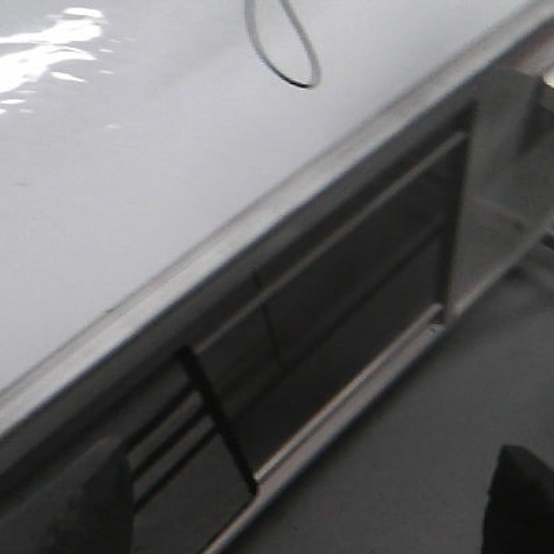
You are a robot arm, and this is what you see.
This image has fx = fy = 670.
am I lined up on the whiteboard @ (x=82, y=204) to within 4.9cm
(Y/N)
N
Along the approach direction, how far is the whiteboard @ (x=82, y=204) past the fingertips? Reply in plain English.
Measured along the approach axis, the fingertips are short of the whiteboard @ (x=82, y=204) by 22.5cm.
